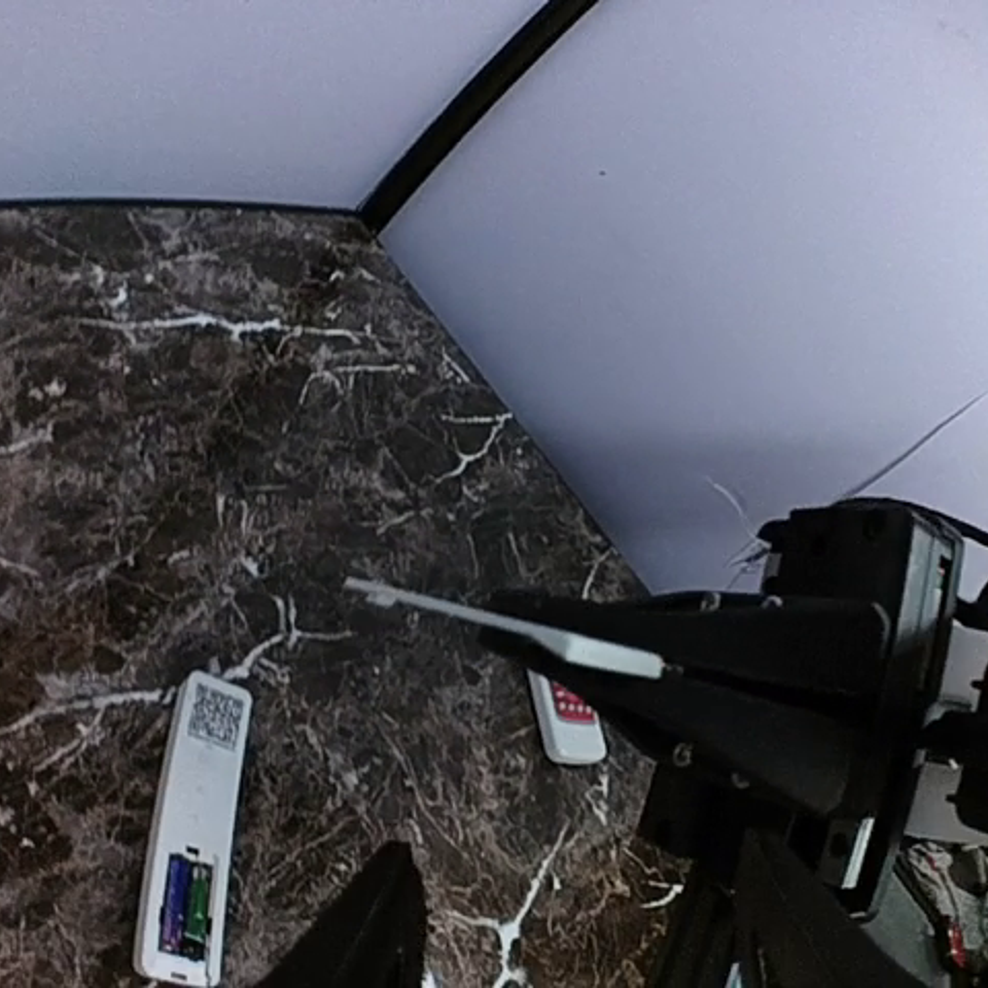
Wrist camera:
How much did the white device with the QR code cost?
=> Can't tell from the photo.
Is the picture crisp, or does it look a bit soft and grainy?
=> It looks a bit soft and grainy, with fine detail not very sharp.
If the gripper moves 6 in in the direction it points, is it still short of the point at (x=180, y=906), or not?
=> no
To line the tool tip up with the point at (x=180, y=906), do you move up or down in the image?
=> down
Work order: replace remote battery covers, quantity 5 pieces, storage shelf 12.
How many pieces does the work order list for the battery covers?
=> The work order lists 5 pieces.
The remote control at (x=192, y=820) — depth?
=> 10.2 in
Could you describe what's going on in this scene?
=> A black robotic gripper holds a thin white piece above a dark, marbled surface with pale veins. A white device with an open compartment lies on the left, and another white device with a red area is partly hidden by the gripper. Plain pale panels with a black seam between them rise behind the surface.
